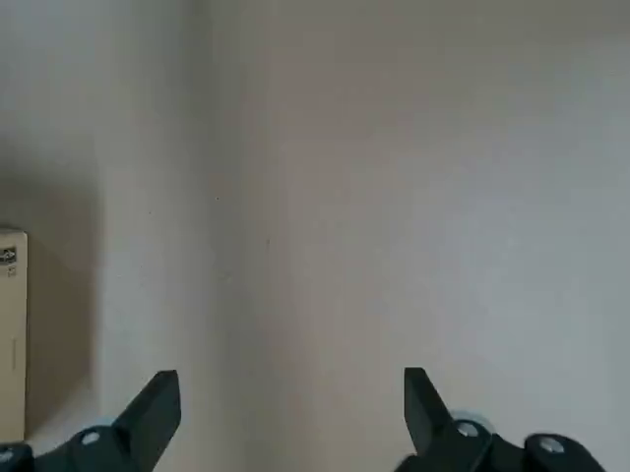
From where this photo was taken, how far away is point (95, 286) (mm)? Tell me briefly.
Seen from the camera, point (95, 286) lies at a depth of 565 millimeters.
Distance of point (525, 19) from the lens (mm)? Tell me briefly.
From the lens, point (525, 19) is about 544 millimeters away.
what is distance of the box @ (11, 334) to the camera
Give it in mm. Tell me briefly.
The camera is separated from the box @ (11, 334) by 517 millimeters.
Report the depth value at point (186, 343). Give it in mm. Tell me briefly.
The camera sees point (186, 343) at a depth of 575 millimeters.
